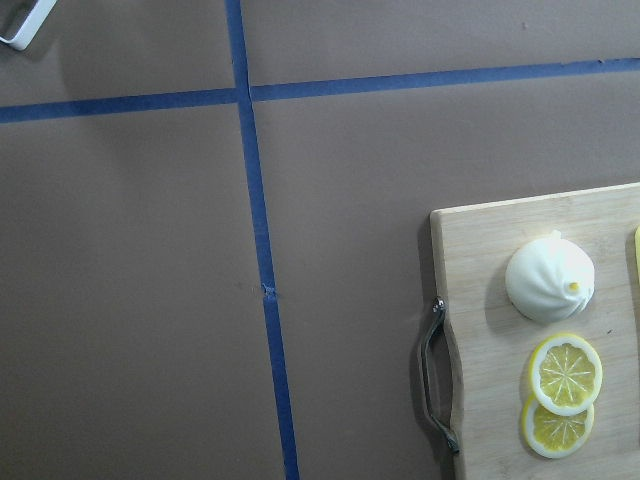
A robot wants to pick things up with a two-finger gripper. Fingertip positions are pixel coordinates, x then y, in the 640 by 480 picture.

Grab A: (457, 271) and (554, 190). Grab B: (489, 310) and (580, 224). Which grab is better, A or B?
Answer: B

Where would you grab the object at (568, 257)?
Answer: [[529, 333], [555, 222]]

